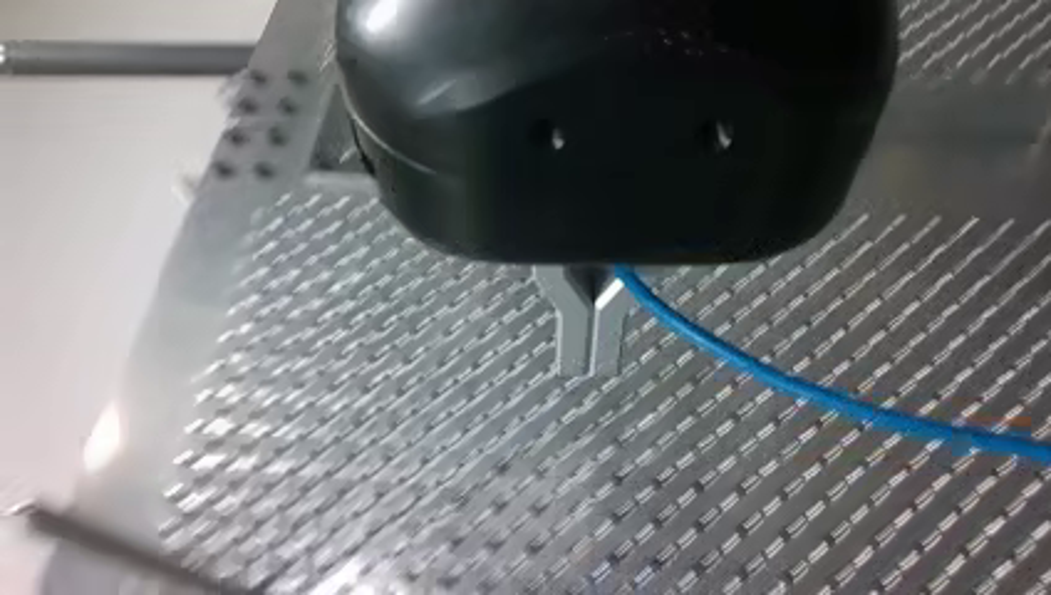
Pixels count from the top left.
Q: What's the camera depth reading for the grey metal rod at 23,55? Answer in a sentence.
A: It's 25.4 inches away.
